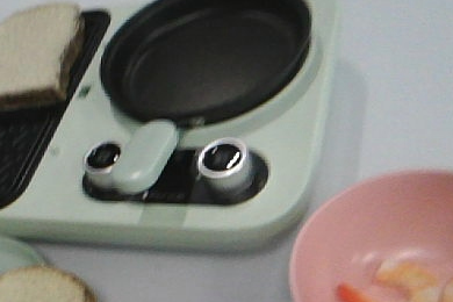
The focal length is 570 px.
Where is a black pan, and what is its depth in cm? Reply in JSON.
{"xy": [214, 47], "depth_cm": 45.6}
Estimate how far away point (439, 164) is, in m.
0.388
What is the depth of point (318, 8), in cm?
43.7
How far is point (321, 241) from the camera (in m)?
0.329
